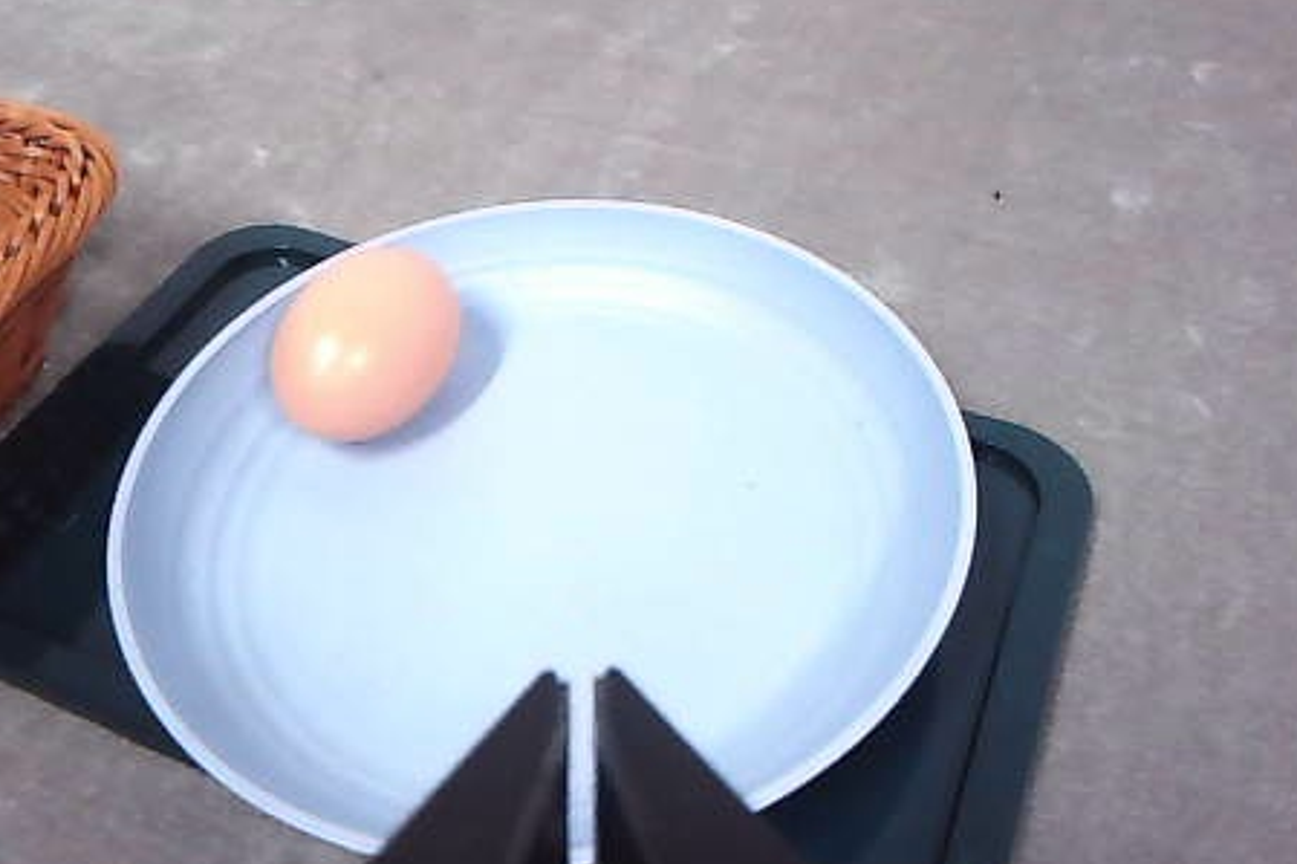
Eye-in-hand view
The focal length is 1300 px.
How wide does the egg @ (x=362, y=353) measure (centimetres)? roughly 5.6 centimeters
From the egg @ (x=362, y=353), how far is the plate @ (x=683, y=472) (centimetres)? Estimated: 8.6 centimeters.
